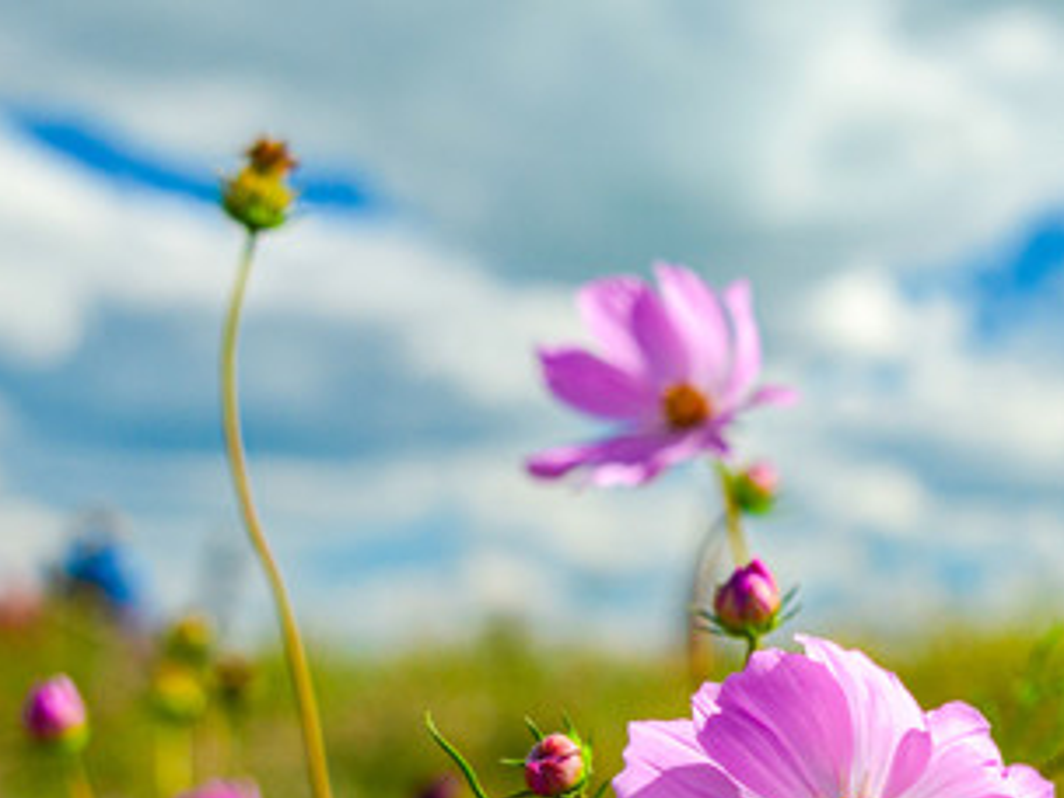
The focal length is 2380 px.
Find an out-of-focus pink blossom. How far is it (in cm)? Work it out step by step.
Pixel: (656, 376)
Edge pixels: (533, 474), (747, 288)
Apparent size = sqrt((747 - 533)**2 + (474 - 288)**2) = 284 px
Actual size ~ 6.2 cm
Depth = focal length * actual size / apparent size = 2380 * 6.2 / 284 = 52.0 cm
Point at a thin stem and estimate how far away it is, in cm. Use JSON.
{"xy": [306, 729], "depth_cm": 40.5}
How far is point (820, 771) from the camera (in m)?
0.34
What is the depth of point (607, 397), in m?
0.53
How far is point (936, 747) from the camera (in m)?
0.34
